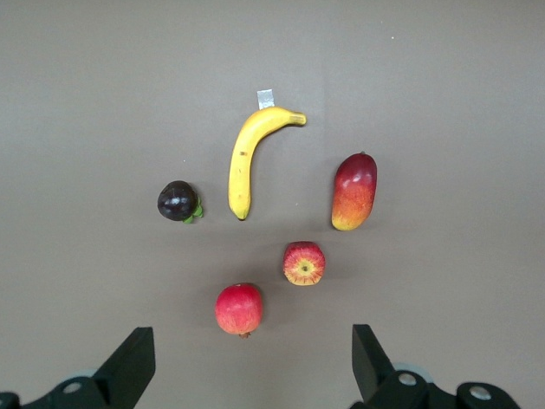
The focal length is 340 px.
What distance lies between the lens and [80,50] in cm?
52.5

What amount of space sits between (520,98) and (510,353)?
1.420ft

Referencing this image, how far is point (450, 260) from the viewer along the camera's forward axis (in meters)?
0.557

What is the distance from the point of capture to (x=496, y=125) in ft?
1.713

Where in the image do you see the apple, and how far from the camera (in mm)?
[302, 262], 500 mm

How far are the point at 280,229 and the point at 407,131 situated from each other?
0.844 ft

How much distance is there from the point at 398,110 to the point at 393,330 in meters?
0.372

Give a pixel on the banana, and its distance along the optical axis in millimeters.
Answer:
(248,155), 509 millimeters

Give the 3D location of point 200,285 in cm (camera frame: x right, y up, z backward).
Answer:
(-12.4, -14.0, -57.8)

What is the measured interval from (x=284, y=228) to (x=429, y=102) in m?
0.303

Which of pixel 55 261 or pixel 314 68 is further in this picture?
pixel 55 261

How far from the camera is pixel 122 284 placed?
582 mm

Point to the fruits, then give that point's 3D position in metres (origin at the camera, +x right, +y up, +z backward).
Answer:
(239, 309), at (-0.050, -0.161, -0.511)

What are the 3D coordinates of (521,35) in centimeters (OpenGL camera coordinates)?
(37.7, 25.5, -50.2)

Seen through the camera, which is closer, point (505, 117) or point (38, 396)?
point (505, 117)

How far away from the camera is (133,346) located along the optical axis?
130mm

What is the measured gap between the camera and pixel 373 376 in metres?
0.116

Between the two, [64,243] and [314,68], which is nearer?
[314,68]

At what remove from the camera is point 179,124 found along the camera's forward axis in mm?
538

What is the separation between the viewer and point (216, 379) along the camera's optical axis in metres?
0.605
